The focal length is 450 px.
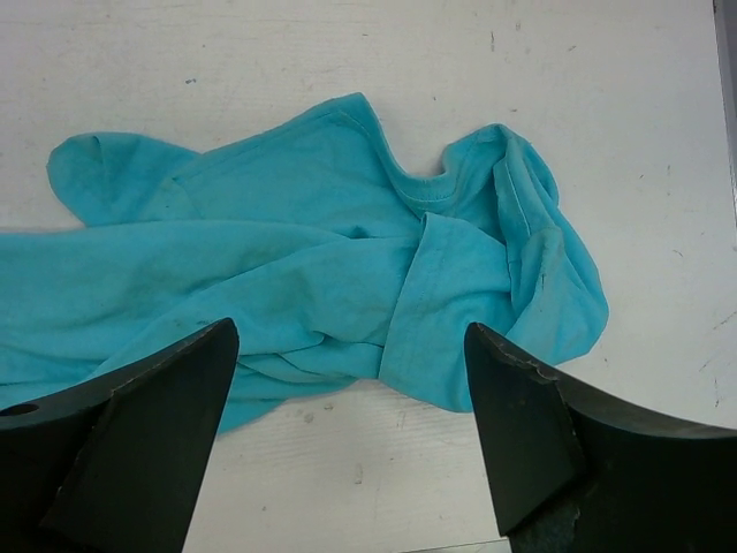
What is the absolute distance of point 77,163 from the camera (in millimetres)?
286

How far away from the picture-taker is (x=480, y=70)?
1.105 feet

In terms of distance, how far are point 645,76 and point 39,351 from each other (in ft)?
1.556

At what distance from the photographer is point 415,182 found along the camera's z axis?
285mm

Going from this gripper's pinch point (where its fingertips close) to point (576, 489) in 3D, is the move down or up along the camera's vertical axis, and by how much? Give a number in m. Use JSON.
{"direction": "down", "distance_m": 0.017}

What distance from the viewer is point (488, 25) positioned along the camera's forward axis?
339 millimetres

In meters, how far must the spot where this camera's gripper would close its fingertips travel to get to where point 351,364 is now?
0.146

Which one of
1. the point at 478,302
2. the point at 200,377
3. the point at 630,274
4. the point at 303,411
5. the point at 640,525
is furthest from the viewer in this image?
the point at 630,274

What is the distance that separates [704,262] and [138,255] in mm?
409

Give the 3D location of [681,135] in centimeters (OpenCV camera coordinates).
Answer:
(24.6, -11.7, 35.1)

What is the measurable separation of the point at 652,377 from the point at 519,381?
306 mm

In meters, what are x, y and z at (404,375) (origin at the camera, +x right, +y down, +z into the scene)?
(0.023, 0.058, 0.284)

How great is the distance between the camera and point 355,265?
0.275 metres

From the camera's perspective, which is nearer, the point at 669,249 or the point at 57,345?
the point at 57,345

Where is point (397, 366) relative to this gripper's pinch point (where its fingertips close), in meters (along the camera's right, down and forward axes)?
(0.024, 0.036, 0.134)

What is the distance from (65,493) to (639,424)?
87mm

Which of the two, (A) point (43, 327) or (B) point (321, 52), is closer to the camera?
(A) point (43, 327)

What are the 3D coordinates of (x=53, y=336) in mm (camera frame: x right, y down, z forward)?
(-198, 34, 279)

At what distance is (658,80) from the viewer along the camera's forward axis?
0.351 m

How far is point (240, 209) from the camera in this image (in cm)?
30.0

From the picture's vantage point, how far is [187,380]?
109mm

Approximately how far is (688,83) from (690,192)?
0.287ft

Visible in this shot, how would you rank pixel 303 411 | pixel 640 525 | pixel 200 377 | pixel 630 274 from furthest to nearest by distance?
pixel 630 274, pixel 303 411, pixel 200 377, pixel 640 525

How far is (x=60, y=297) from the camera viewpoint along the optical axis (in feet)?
0.912

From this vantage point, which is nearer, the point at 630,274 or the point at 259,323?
the point at 259,323

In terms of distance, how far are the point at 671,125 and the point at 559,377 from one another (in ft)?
1.148

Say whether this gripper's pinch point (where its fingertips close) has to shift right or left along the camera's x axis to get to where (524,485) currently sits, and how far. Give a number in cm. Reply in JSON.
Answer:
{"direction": "right", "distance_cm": 4.0}
